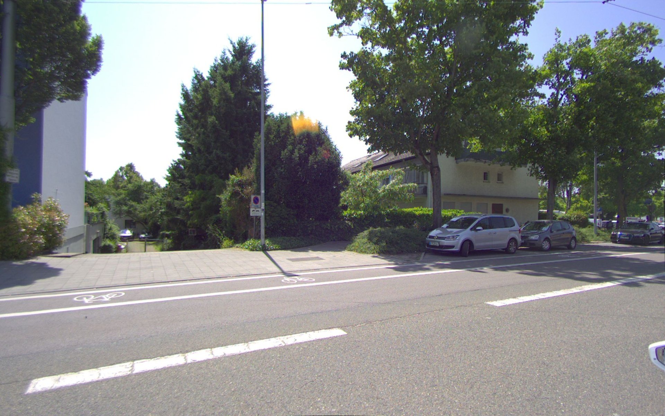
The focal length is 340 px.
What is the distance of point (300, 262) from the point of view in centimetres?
1079

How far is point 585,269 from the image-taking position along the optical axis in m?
9.48

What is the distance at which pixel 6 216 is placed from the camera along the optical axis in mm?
10075

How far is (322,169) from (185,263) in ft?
28.1

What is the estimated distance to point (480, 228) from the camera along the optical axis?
14405 millimetres

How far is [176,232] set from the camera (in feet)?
131

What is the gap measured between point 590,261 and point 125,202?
63.3 m

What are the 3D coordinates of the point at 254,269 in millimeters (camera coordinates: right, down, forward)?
(-2276, 1604, 9674)

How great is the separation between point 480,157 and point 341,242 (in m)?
19.5

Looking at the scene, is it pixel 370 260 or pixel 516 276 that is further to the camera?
pixel 370 260

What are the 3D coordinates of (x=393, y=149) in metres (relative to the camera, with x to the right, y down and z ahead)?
(3.16, -3.17, 18.49)

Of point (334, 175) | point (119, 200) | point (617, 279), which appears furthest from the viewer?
point (119, 200)

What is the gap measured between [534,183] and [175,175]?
112 feet

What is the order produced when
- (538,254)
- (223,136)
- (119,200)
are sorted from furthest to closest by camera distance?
(119,200), (223,136), (538,254)

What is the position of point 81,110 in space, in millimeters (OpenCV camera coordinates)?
(-16841, -6358, 22648)

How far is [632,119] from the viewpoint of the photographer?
20.0 metres

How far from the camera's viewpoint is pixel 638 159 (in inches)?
1014

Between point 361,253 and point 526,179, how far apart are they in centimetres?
2614

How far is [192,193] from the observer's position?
27.2m

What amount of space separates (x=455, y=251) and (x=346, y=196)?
7.90 meters

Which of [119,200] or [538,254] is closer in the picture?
[538,254]

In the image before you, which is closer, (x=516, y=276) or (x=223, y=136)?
(x=516, y=276)

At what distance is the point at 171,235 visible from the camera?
40.2 metres
